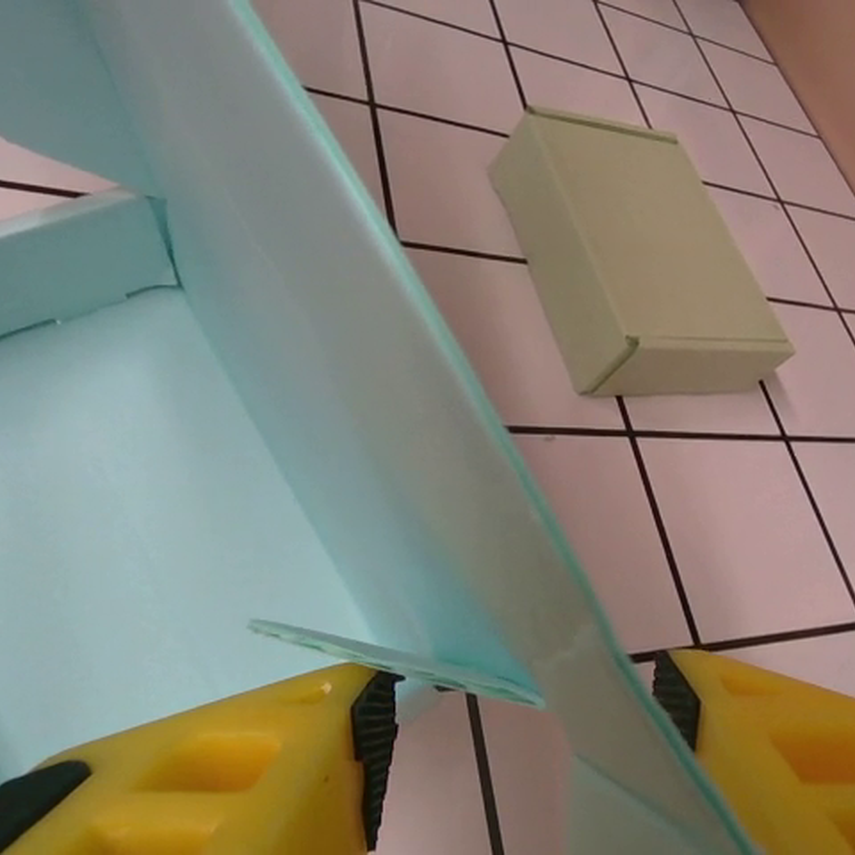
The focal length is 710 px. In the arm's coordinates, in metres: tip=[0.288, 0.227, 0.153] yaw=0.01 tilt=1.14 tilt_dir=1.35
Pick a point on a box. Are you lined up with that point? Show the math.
Box: pixel (658, 310)
Where the gripper would land, going straight down: (305, 821)
Offset right in the picture ≈ 0.115 m
Offset up in the picture ≈ 0.201 m
Picture right, in the arm's axes = (cos(yaw), sin(yaw)) = (cos(0.01), sin(0.01)) = (1.000, 0.010)
Picture up, in the arm's axes = (-sin(yaw), cos(yaw)) = (-0.010, 1.000)
Move = offset right × picture right + offset up × picture up = 0.115 × (1.000, 0.010) + 0.201 × (-0.010, 1.000) = (0.113, 0.202) m
Goal = tip + move = (0.288, 0.227) + (0.113, 0.202) = (0.401, 0.429) m
Distance to move = √(0.113² + 0.202²) = 0.231 m
Lined up (within 0.02 m)? 0.231 ≥ 0.02, so no
